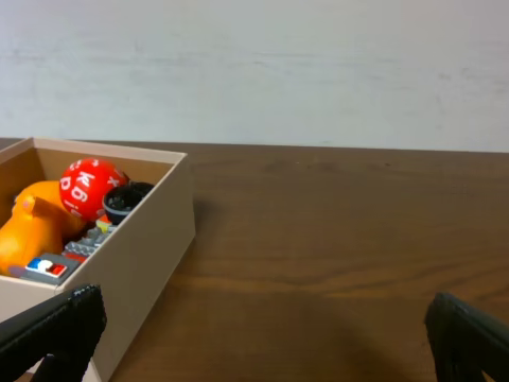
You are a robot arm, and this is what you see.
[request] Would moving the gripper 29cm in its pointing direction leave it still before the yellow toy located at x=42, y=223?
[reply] no
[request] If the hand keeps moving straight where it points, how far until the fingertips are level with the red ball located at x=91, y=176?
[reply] around 22.2cm
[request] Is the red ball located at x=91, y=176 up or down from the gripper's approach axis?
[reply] down
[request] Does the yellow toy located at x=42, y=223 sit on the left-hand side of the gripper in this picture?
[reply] yes
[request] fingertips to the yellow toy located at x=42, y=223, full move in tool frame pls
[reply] left by 19.1cm, then down by 7.8cm, then forward by 18.4cm
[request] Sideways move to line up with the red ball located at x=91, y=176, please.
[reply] left by 16.0cm
